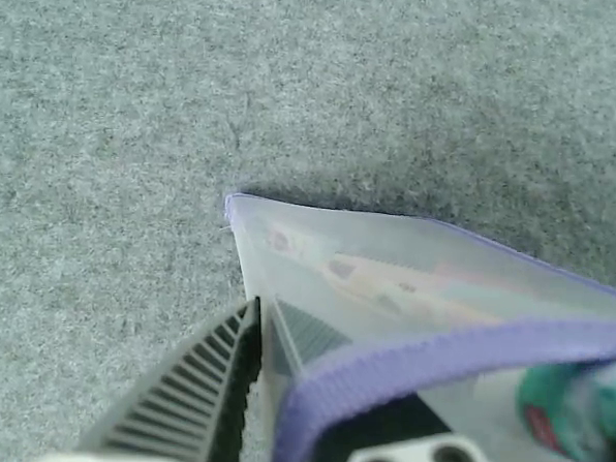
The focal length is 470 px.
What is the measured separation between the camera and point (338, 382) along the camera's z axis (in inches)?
3.64

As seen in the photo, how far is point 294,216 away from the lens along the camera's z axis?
0.896ft

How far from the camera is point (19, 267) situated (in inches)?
10.85

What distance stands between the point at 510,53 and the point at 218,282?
0.241m

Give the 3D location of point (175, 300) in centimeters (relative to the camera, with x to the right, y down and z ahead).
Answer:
(-8.0, 4.2, 27.9)

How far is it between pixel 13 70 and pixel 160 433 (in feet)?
0.971

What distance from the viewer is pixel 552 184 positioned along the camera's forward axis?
302 mm

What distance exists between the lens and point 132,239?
0.925 ft

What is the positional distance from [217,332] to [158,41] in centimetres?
24.3

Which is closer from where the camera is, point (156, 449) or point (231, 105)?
point (156, 449)

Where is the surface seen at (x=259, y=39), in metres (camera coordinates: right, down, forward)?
(-0.031, -0.123, 0.303)

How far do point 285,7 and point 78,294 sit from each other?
22.2 cm

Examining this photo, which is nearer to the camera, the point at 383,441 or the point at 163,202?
the point at 383,441

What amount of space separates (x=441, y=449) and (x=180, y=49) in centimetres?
28.9

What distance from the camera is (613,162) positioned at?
30.6 cm

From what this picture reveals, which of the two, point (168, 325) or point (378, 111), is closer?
point (168, 325)

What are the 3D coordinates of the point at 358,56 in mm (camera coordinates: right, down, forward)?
(33, -113, 306)

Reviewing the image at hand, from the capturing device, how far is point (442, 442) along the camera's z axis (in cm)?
7.6

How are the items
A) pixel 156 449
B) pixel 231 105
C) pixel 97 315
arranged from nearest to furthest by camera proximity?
pixel 156 449 < pixel 97 315 < pixel 231 105

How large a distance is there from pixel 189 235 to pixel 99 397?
107 millimetres

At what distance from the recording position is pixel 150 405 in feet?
0.292

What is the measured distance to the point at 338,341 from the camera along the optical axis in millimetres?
109

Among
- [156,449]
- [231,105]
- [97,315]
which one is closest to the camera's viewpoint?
[156,449]
